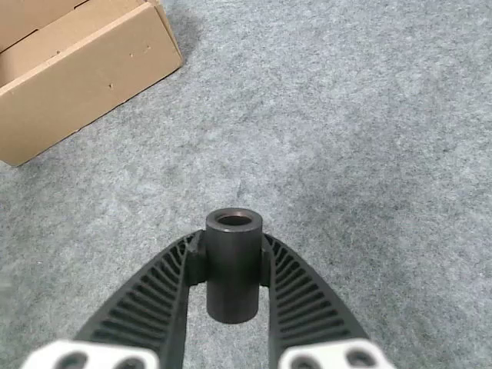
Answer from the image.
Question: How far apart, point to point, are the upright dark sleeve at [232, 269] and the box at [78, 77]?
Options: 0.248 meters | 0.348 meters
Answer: 0.248 meters

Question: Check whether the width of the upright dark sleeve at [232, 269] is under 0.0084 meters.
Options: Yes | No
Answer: No

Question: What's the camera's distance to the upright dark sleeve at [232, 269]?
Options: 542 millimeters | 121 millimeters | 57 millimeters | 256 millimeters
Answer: 121 millimeters

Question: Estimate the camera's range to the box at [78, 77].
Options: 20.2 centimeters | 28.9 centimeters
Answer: 28.9 centimeters

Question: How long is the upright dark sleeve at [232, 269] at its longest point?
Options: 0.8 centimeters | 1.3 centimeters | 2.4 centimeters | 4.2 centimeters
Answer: 4.2 centimeters

